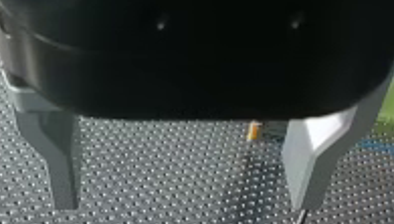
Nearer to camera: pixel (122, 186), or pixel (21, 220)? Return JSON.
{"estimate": "pixel (21, 220)"}
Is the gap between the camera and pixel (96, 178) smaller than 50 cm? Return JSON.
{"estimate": false}
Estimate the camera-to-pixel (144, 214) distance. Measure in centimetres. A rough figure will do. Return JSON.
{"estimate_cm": 68}
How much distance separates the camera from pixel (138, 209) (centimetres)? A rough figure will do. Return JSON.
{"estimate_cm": 69}
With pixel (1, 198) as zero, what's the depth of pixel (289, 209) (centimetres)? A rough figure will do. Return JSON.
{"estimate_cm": 11}
